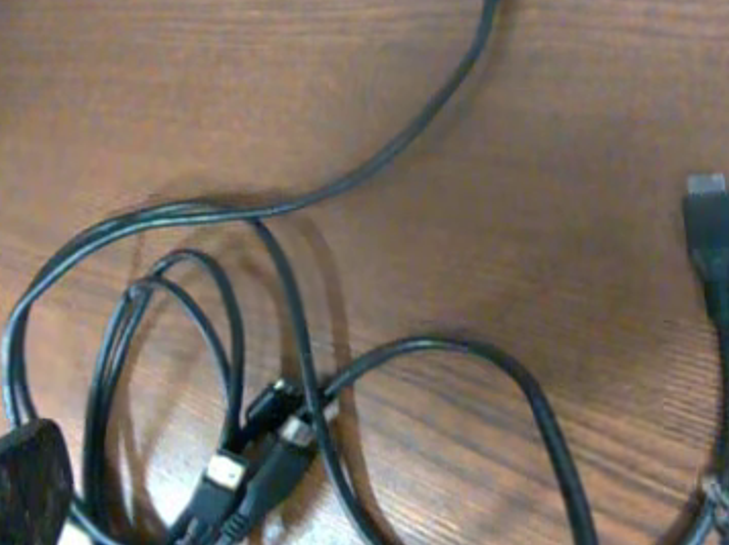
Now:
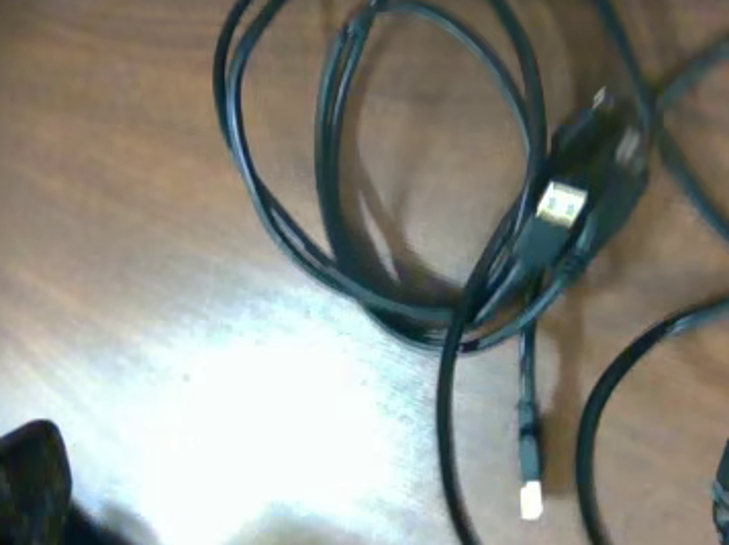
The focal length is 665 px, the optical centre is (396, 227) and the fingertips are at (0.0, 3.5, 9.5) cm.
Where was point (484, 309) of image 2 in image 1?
out of view
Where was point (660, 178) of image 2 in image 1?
[320, 457]
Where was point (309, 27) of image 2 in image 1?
[118, 280]
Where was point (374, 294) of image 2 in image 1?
[100, 534]
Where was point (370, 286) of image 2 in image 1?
[98, 527]
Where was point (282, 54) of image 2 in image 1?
[95, 297]
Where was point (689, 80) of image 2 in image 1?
[348, 381]
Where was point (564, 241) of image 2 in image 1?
[229, 504]
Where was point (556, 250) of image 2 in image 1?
[222, 511]
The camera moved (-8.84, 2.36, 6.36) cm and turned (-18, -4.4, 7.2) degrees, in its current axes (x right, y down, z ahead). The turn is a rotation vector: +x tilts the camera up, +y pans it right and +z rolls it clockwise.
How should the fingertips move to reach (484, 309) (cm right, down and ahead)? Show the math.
In image 1: out of view, so can't triangulate
Depth by eye ≈ 24.1 cm
Right of the camera = (x - centre x) * depth / focal length = (484 - 396) * 24.1 / 665 = 3.2 cm
Down from the camera = (y - centre y) * depth / focal length = (309 - 227) * 24.1 / 665 = 3.0 cm
From the fingertips = (right, down, depth) - fingertips = (3.2, 3.0, 24.1) - (0.0, 3.5, 9.5) = (3.2, -0.5, 14.6) cm
Would the fingertips close on that exact spot? no
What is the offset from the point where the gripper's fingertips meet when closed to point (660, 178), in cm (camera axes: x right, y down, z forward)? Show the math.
In image 1: (320, 457)
Lens distortion: small
Without the rotation = (320, 457) rotated by (18, 4.4, -7.2) degrees = (389, 243)
Shift in x = 389 - 660 = -271 px
Pixels from centre = 389 - 396 = -7 px
Depth = (focal length * move right - pixels from centre * move ahead) / shift = (665 * (-8.84) - (-7) * 6.36) / (-271) = (-5878.6 - (-44.52)) / (-271) = -5834.08 / (-271) = 21.5 cm
Right of the camera = (x - centre x) * depth / focal length = (660 - 396) * 21.5 / 665 = 8.5 cm
Down from the camera = (y - centre y) * depth / focal length = (178 - 227) * 21.5 / 665 = -1.6 cm
From the fingertips = (right, down, depth) - fingertips = (8.5, -1.6, 21.5) - (0.0, 3.5, 9.5) = (8.5, -5.1, 12.0) cm
Would the fingertips close on that exact spot? no
